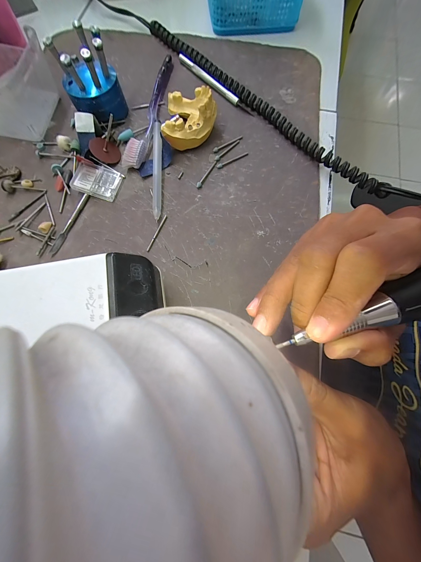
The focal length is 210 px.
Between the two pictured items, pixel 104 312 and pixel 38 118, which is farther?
pixel 38 118

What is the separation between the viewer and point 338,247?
106 millimetres

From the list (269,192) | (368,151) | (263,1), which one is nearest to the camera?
(269,192)

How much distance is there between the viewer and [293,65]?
29.6 centimetres

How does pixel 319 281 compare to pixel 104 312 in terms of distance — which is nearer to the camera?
pixel 319 281

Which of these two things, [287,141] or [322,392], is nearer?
[322,392]

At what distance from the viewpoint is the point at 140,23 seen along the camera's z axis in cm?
31.4

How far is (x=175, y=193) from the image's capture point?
9.34 inches

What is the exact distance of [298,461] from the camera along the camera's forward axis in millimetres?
109

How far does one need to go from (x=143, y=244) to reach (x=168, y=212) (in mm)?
45

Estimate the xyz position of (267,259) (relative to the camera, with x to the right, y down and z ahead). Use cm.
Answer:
(5.7, -2.1, 21.5)

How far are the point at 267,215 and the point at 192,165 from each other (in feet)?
0.347

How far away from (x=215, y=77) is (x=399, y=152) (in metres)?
1.674

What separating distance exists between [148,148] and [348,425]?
12.17 inches

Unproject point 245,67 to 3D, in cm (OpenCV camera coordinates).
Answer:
(4.8, -29.3, 29.4)

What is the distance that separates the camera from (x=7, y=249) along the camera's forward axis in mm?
219

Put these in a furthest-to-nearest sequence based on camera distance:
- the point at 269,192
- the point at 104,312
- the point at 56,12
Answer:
the point at 56,12
the point at 269,192
the point at 104,312

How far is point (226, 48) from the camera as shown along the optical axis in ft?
0.997

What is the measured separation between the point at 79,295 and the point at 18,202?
0.185m

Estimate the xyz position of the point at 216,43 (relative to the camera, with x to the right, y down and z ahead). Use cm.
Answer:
(0.9, -33.8, 30.5)

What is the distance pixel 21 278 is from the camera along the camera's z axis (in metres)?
0.140

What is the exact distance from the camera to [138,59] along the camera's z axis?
0.981 ft

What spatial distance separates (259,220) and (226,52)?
0.269 metres
